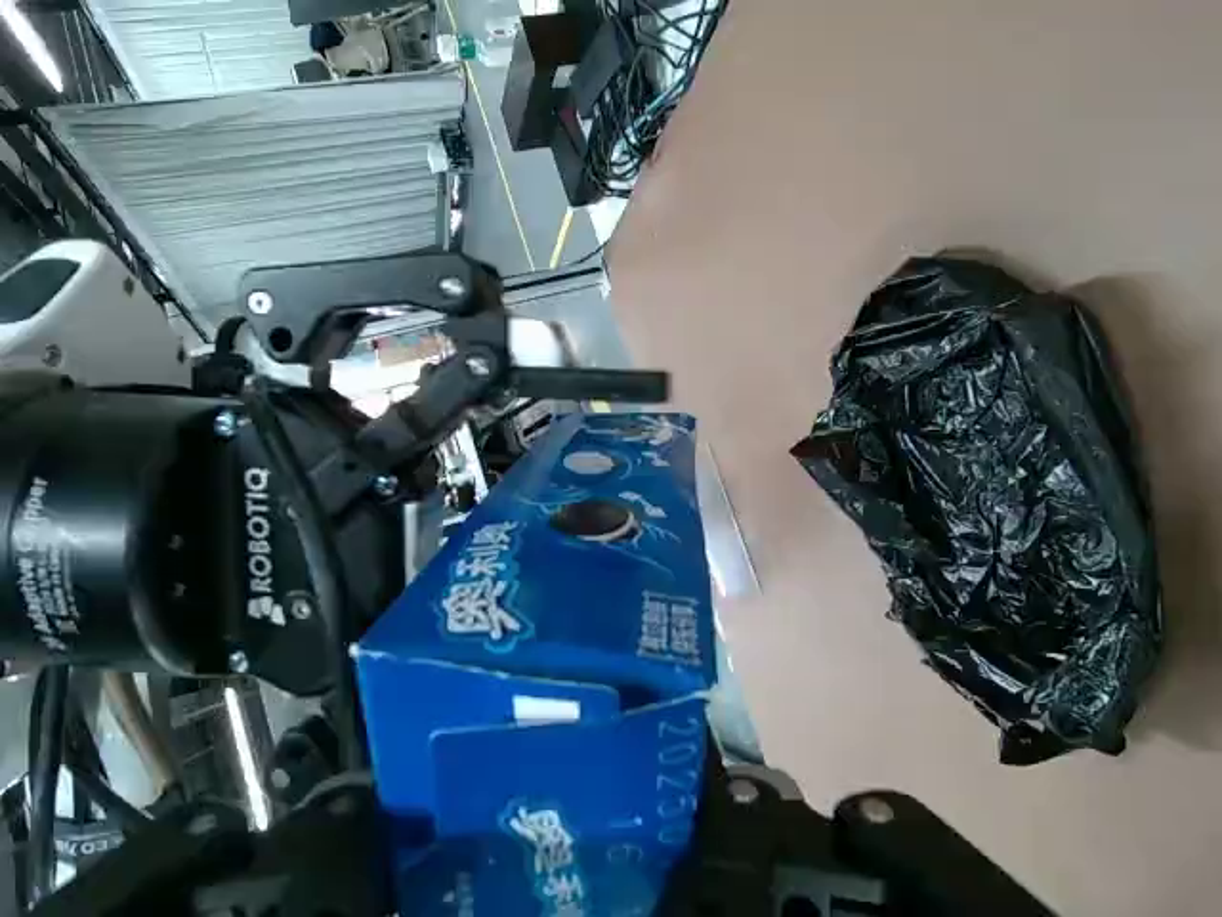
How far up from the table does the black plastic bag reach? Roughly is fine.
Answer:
72 mm
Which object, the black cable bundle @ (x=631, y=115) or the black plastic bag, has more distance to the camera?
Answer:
The black cable bundle
